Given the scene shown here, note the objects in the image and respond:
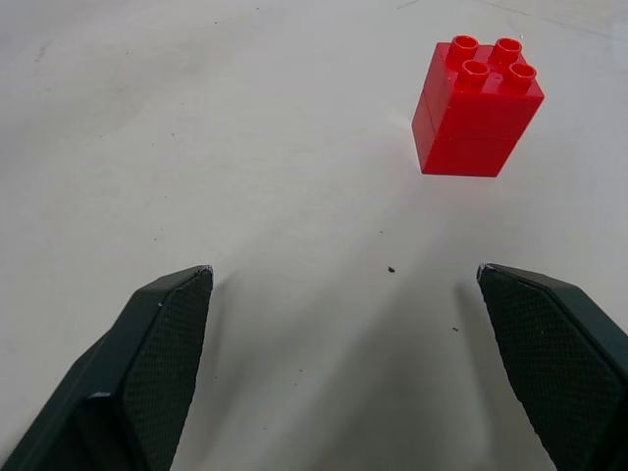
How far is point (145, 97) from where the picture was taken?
16.8 cm

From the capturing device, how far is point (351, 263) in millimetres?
117

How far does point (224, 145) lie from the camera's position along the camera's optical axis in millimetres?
149

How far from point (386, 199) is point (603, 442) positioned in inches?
3.48

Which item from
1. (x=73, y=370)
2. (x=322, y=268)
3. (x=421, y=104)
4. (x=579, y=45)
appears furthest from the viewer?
(x=579, y=45)

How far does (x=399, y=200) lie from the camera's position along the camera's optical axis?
0.442 ft

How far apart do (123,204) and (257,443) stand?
8.6cm

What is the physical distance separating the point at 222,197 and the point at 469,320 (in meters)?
0.085

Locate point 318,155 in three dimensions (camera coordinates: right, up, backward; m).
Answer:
(0.003, 0.030, -0.146)

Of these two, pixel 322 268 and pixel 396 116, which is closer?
pixel 322 268

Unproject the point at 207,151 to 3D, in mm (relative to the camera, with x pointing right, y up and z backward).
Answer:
(-38, 31, -147)

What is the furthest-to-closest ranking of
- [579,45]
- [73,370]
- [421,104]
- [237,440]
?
[579,45] → [421,104] → [237,440] → [73,370]

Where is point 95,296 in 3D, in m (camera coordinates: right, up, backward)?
(-0.059, -0.017, -0.107)

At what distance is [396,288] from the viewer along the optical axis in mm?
112

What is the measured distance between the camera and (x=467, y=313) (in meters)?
0.108

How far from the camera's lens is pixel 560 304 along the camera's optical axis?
71 millimetres

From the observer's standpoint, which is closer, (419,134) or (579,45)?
(419,134)

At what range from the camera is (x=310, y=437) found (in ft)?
0.288

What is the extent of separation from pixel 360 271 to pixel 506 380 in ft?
0.153

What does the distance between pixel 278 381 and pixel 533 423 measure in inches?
2.17

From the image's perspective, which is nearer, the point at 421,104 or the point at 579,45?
the point at 421,104

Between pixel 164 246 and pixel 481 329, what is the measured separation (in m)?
0.094

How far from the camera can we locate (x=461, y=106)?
0.121 meters
